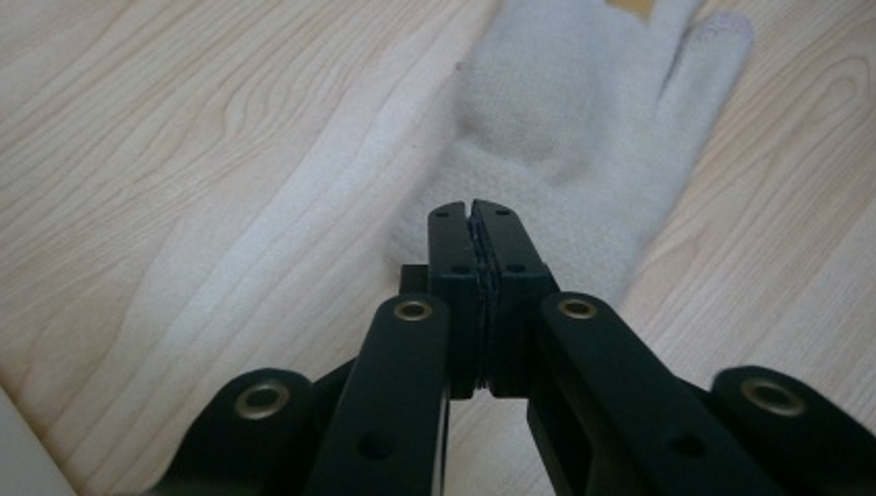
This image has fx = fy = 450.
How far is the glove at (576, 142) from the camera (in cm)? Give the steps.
True size ≈ 9.4 cm
Opposite edges: (459, 92), (683, 188)
Size in pixels = √((683 - 459)² + (188 - 92)²) = 244 px
Distance from the camera = focal length × true size / size in pixels = 450 × 9.4 / 244 = 17.3 cm
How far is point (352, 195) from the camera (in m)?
0.165
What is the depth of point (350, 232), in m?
0.161
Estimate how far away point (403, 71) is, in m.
0.181
